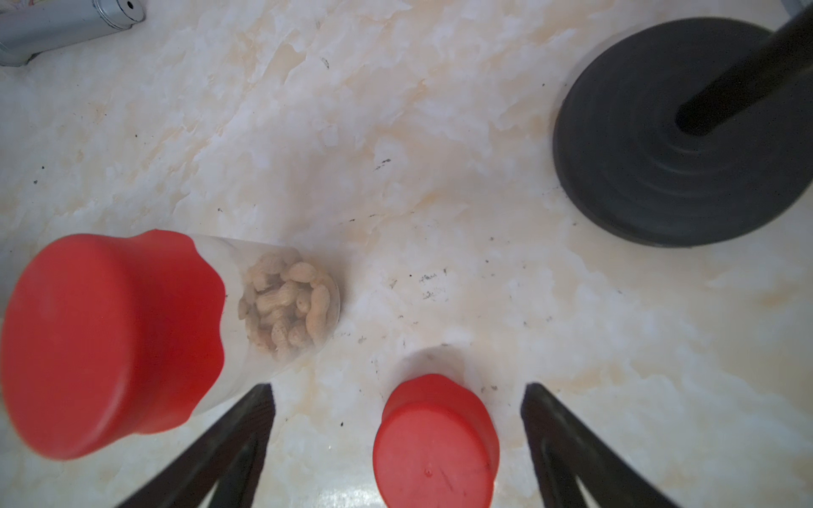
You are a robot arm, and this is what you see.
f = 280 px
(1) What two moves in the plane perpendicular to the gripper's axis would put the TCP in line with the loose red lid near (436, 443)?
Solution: 0.019 m to the right; 0.062 m down.
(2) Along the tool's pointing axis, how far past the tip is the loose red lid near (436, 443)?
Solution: Roughly 0.024 m.
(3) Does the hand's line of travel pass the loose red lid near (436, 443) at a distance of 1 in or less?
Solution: No.
